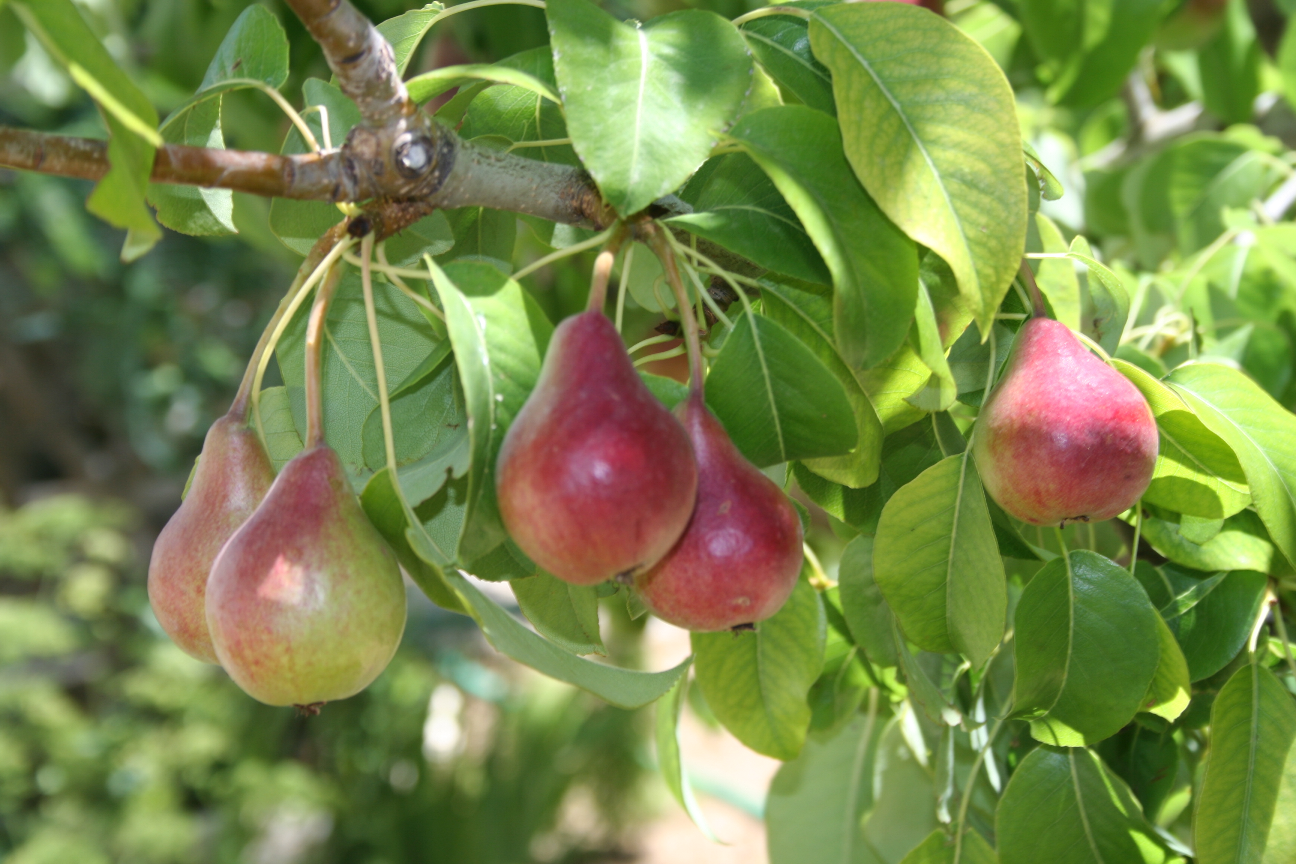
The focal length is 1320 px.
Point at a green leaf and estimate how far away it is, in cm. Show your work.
Position in the image: (490, 378)
Edges: (485, 552), (493, 267)
Apparent size = √((493 - 485)² + (552 - 267)²) = 285 px
Actual size ≈ 8.3 cm
Distance = focal length · actual size / apparent size = 1320 · 8.3 / 285 = 38.4 cm
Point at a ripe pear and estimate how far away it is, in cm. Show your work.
Position in the image: (594, 461)
Edges: (583, 314), (602, 581)
Apparent size = √((602 - 583)² + (581 - 314)²) = 268 px
Actual size ≈ 7.2 cm
Distance = focal length · actual size / apparent size = 1320 · 7.2 / 268 = 35.5 cm
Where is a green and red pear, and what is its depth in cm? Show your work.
Position in the image: (1063, 432)
Edges: (1026, 323), (1091, 519)
Apparent size = √((1091 - 1026)² + (519 - 323)²) = 206 px
Actual size ≈ 6.5 cm
Distance = focal length · actual size / apparent size = 1320 · 6.5 / 206 = 41.7 cm
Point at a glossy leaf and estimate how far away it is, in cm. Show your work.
Position in the image: (840, 230)
Edges: (778, 108), (897, 346)
Apparent size = √((897 - 778)² + (346 - 108)²) = 266 px
Actual size ≈ 8.0 cm
Distance = focal length · actual size / apparent size = 1320 · 8.0 / 266 = 39.7 cm
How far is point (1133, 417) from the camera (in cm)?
41.1
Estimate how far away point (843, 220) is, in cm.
40.0
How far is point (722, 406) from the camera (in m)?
0.417
